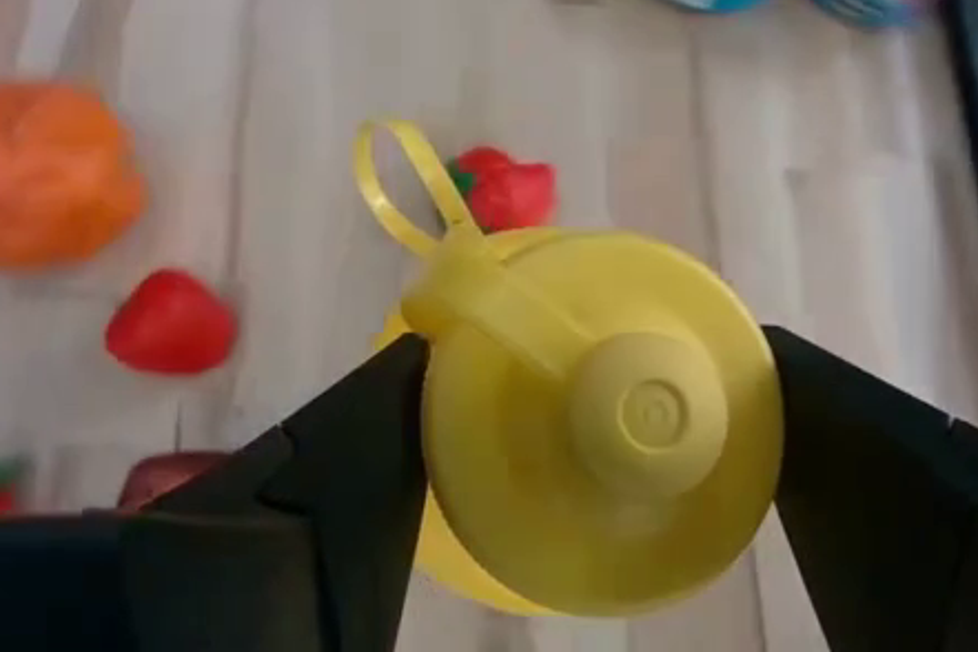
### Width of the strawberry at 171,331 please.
roughly 4.1 cm

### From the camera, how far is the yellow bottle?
roughly 7.6 cm

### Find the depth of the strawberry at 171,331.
roughly 26.5 cm

